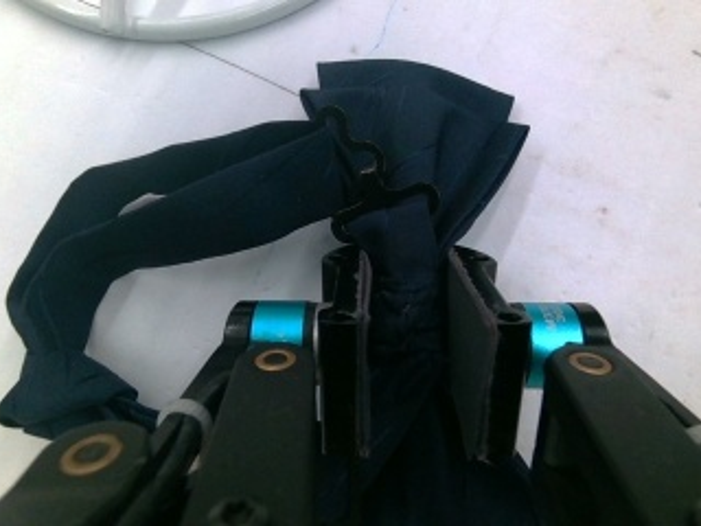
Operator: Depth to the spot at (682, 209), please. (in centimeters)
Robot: The camera is 11.4 centimeters from the spot at (682, 209).
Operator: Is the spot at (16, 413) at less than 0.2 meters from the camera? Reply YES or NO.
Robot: YES
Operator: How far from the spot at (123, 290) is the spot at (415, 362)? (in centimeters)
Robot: About 7.3 centimeters apart.
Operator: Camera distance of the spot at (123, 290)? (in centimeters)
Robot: Close to 11.6 centimeters.
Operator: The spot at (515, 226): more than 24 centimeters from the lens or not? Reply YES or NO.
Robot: NO
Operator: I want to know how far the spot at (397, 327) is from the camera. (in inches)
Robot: Looks like 3.5 inches.
